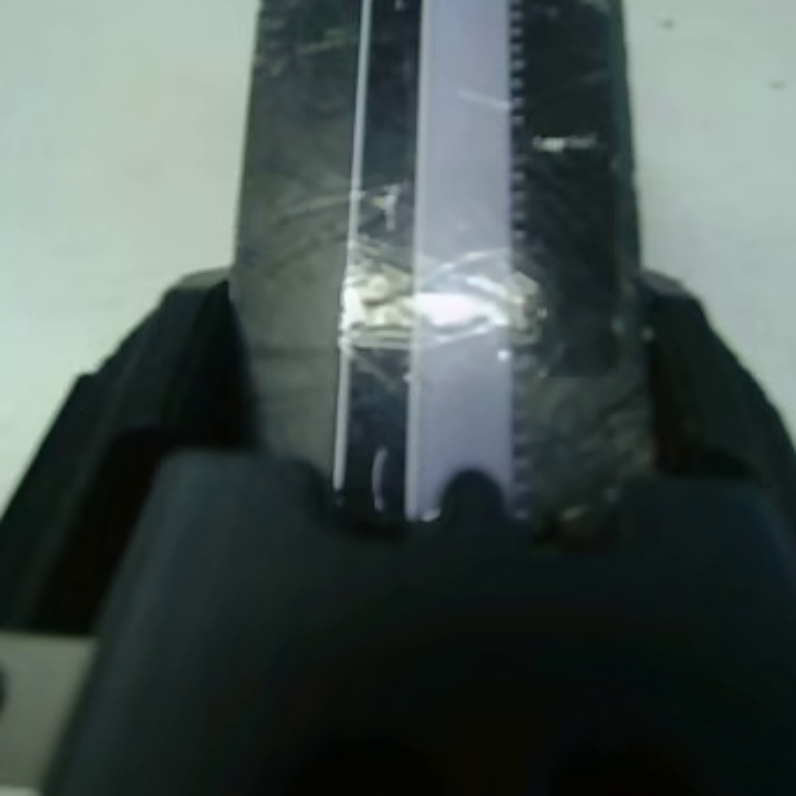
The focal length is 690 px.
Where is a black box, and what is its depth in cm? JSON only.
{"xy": [436, 275], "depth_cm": 9.5}
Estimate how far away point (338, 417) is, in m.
0.089
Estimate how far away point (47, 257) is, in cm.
13.7
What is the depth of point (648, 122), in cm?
17.1
